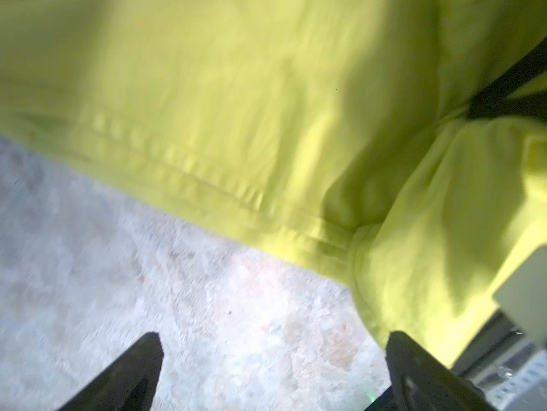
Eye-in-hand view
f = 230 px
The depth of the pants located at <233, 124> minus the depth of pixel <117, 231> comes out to -2.8 cm.
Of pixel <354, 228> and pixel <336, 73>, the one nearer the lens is pixel <336, 73>.
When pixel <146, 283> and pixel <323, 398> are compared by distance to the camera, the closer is pixel <146, 283>.
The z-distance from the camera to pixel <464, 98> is 14.4 cm.
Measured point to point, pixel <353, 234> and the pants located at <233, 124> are 11.3 cm apart.
